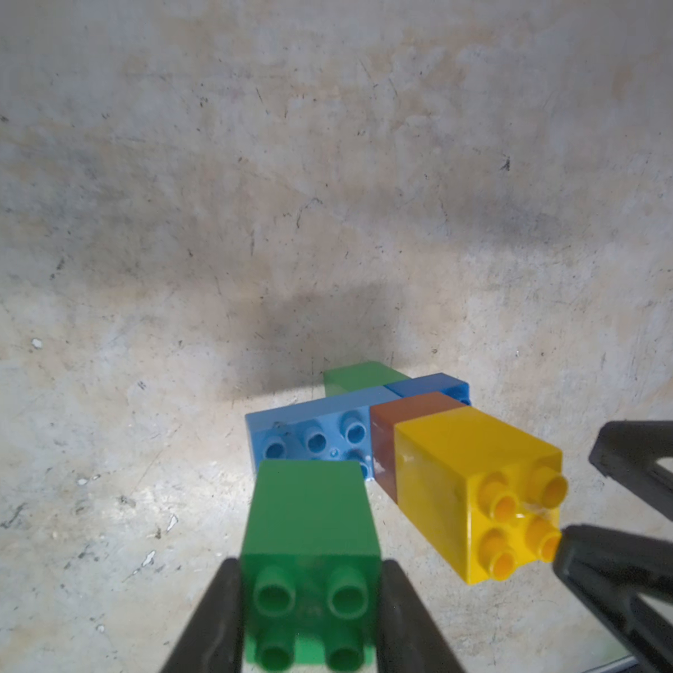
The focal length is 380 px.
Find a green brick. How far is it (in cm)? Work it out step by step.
Position in the image: (310, 548)
Opposite edges: (241, 565), (380, 565)
Size in the image = 380 − 241 = 139 px
True size ≈ 2.9 cm
Distance from the camera = focal length × true size / size in the image = 380 × 2.9 / 139 = 7.9 cm
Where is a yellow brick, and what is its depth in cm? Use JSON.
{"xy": [482, 484], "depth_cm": 9.6}
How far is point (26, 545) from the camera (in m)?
0.179
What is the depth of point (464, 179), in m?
0.204
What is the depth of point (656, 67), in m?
0.224
